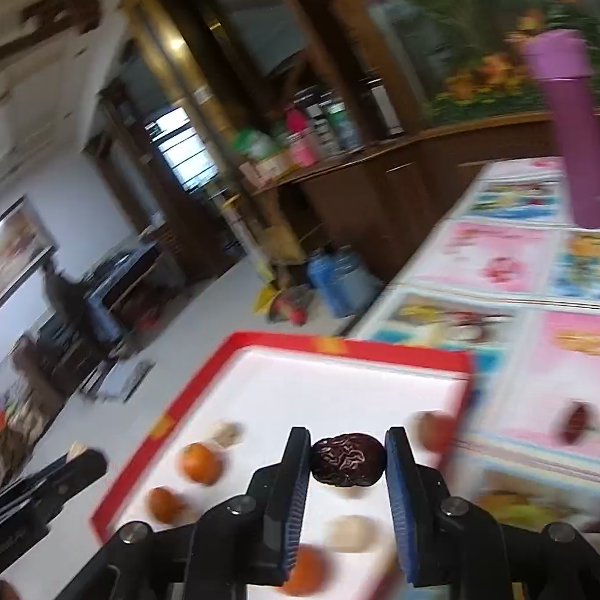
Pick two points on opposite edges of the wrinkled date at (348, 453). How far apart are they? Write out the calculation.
Actual size ≈ 1.9 cm
Edges: (348, 433), (348, 487)
Apparent size = 487 - 433 = 54 px
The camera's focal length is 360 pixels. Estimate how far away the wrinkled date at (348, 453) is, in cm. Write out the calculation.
Distance = focal length · actual size / apparent size = 360 · 1.9 / 54 = 12.7 cm
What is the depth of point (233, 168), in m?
1.91
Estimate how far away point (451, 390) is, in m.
0.25
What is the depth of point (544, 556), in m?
0.06
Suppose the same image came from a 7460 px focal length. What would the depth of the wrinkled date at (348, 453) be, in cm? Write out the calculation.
Distance = focal length · actual size / apparent size = 7460 · 1.9 / 54 = 262.5 cm
